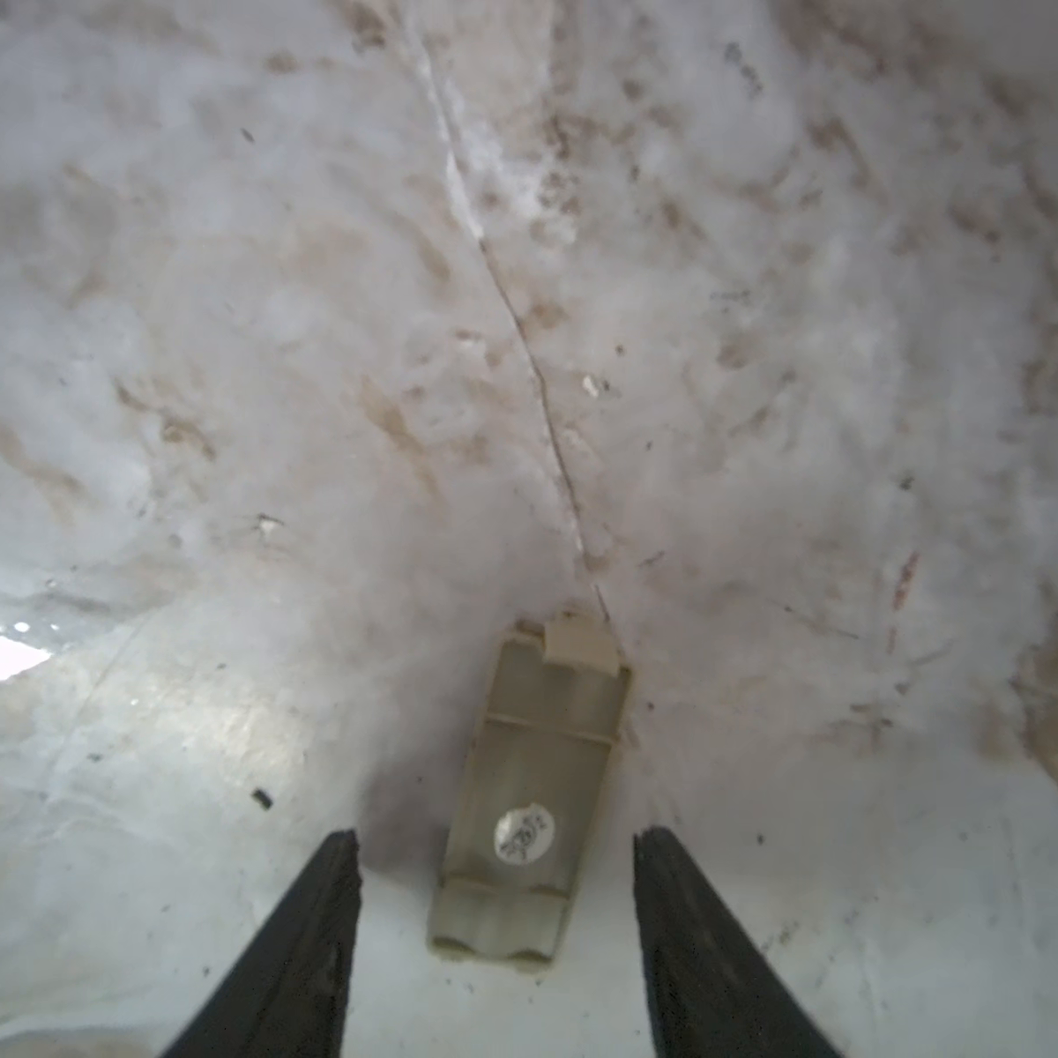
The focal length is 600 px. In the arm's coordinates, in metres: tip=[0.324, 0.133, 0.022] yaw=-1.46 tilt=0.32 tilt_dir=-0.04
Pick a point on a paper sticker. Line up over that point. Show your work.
Paper sticker: at (525, 836)
Spot straight below the gripper: (490, 841)
Gap right in the picture ≈ 0.006 m
Gap up in the picture ≈ 0.000 m
Picture right, in the arm's axes = (cos(yaw), sin(yaw)) = (cos(-1.46), sin(-1.46)) = (0.111, -0.994)
Picture up, in the arm's axes = (-sin(yaw), cos(yaw)) = (0.994, 0.111)
Move = gap right * picture right + gap up * picture up = 0.006 * (0.111, -0.994) + 0.000 * (0.994, 0.111) = (0.001, -0.006) m
Target = tip + move = (0.324, 0.133) + (0.001, -0.006) = (0.325, 0.127) m
Distance to move = sqrt(0.001^2 + (-0.006)^2) = 0.006 m
Lined up before moving (within 0.02 m)? 0.006 < 0.02, so yes
